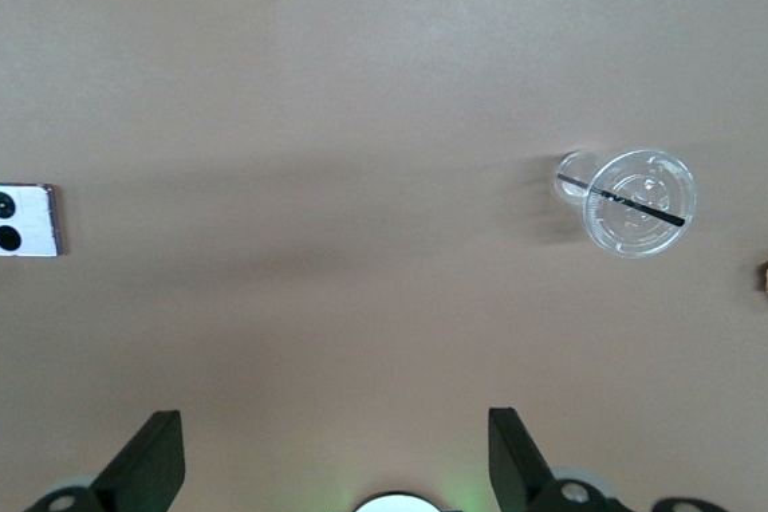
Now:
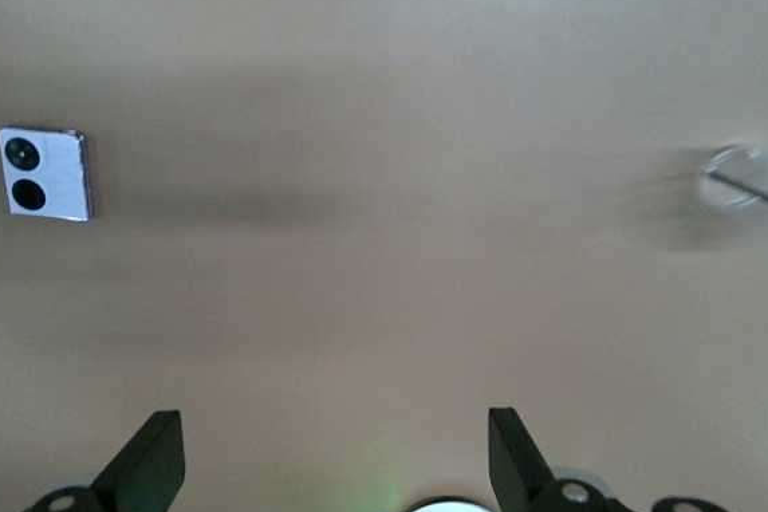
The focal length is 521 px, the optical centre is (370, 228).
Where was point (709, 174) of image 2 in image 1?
[558, 177]
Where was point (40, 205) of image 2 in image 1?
[17, 246]
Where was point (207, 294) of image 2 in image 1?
[159, 313]
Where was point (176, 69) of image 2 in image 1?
[120, 128]
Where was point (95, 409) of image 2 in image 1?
[71, 428]
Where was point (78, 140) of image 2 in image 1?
[46, 190]
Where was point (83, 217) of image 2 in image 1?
[53, 253]
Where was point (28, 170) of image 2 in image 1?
[7, 218]
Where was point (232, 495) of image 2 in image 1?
[197, 504]
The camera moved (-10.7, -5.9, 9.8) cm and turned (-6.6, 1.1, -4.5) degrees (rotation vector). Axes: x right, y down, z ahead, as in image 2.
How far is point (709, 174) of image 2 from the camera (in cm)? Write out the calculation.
In image 1: (558, 177)
Lens distortion: small
With the camera's turn undone = (558, 177) rotated by (6.6, -1.1, 4.5) degrees = (556, 131)
Parallax in x = 556 - 709 = -153 px
Pixels from centre = 556 - 370 = 186 px
Depth = (focal length * move right - pixels from centre * move ahead) / parallax = (521 * (-10.7) - 186 * 9.8) / (-153) = (-5574.7 - 1822.8) / (-153) = -7397.5 / (-153) = 48.3 cm
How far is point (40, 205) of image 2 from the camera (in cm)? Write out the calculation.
In image 1: (17, 246)
Lens distortion: small
With the camera's turn undone = (17, 246) rotated by (6.6, -1.1, 4.5) degrees = (2, 157)
Parallax in y = 157 - 205 = -48 px
Pixels from centre = 157 - 228 = -71 px
Depth = (focal length * move down - pixels from centre * move ahead) / parallax = (521 * (-5.9) - (-71) * 9.8) / (-48) = (-3073.9 - (-695.8)) / (-48) = -2378.1 / (-48) = 49.5 cm
